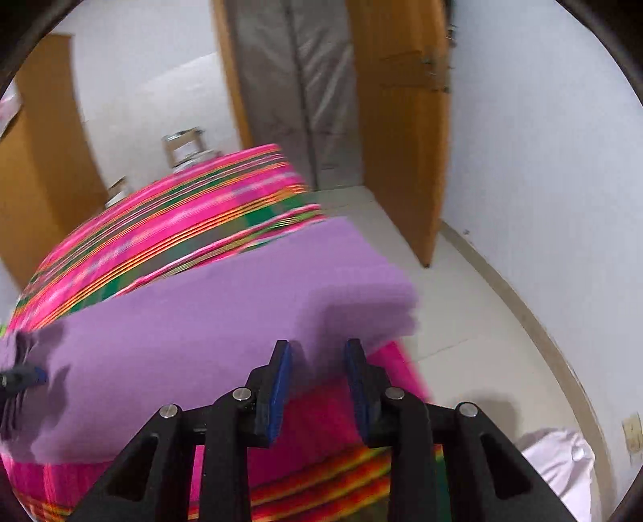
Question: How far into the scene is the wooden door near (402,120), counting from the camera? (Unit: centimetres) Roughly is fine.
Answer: Looks like 94cm.

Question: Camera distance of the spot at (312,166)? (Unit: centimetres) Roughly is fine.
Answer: I'd say 174cm.

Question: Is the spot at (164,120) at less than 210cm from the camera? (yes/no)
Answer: yes

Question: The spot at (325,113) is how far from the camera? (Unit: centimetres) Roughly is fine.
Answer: It's 147cm away.

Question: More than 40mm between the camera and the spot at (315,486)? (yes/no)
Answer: yes

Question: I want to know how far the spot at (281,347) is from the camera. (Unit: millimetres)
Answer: It's roughly 111mm from the lens.

